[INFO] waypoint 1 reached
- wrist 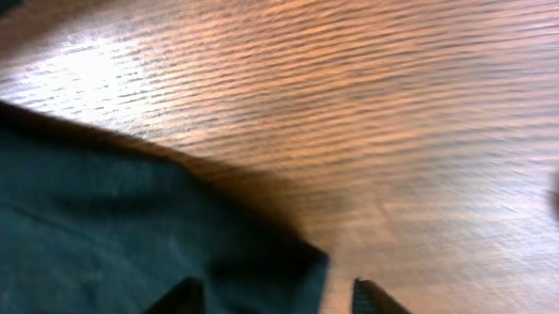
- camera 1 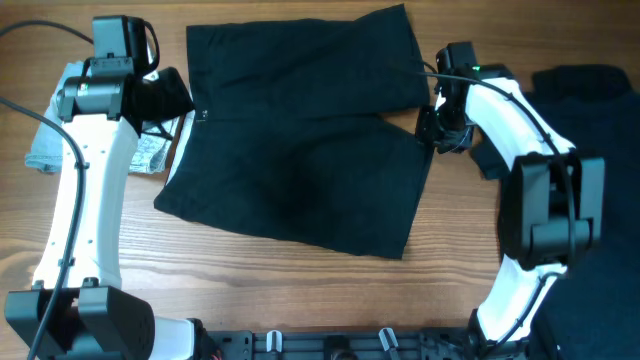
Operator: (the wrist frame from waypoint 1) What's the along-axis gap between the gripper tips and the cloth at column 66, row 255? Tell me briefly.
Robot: 3.4 centimeters forward.
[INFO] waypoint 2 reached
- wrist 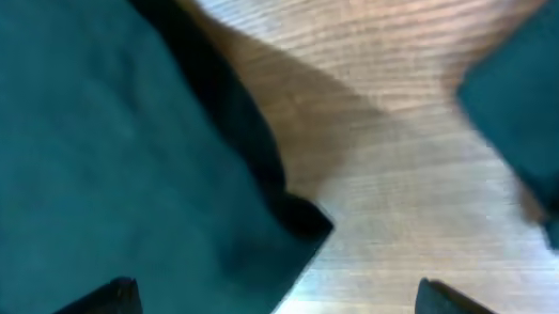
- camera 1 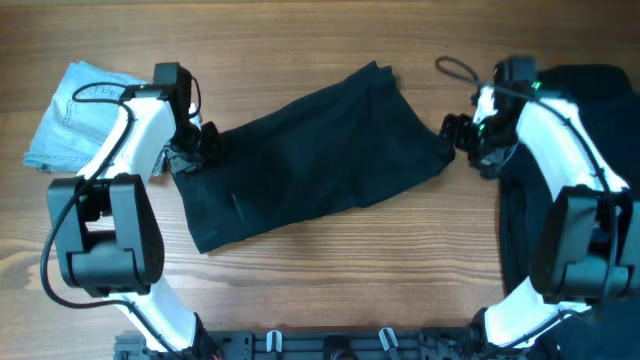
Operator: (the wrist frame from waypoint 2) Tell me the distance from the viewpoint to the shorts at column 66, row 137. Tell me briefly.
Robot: Roughly 17.7 centimeters.
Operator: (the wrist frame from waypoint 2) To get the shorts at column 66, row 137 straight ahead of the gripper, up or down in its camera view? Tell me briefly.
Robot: Should be up.
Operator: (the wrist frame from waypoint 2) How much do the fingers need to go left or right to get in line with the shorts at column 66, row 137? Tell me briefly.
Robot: Close to 10.9 centimeters left.
